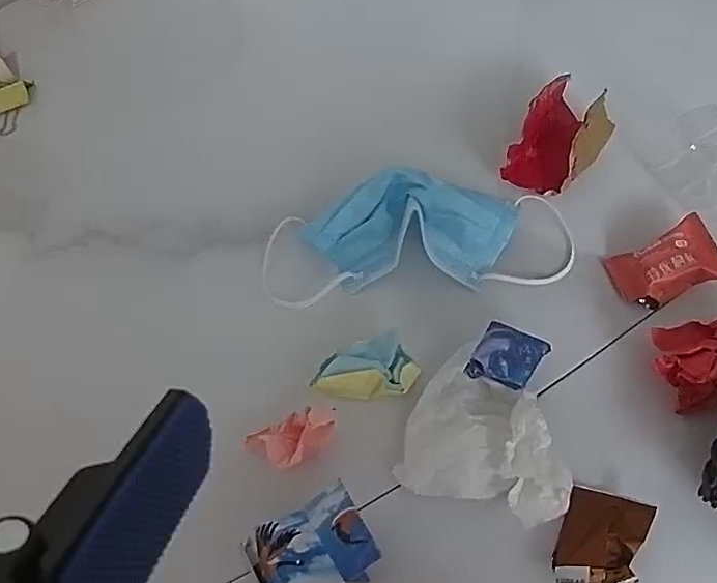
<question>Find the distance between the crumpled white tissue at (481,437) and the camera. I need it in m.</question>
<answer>0.353 meters</answer>
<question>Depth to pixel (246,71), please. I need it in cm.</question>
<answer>56.5 centimeters</answer>
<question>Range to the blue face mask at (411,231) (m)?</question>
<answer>0.436 meters</answer>
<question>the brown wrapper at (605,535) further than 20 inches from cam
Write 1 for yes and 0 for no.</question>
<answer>0</answer>
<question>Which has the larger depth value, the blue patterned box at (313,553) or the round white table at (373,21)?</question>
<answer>the round white table</answer>
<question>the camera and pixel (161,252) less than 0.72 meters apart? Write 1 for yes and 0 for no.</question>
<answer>1</answer>
